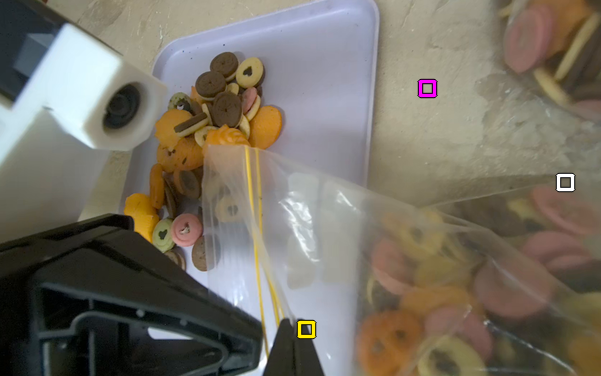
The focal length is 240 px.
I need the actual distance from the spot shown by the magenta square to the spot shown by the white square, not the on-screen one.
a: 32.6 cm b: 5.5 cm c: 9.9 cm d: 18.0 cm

c

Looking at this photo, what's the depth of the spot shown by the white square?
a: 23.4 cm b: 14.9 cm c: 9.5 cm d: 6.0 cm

b

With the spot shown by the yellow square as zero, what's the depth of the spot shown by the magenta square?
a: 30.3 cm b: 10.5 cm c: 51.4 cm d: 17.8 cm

b

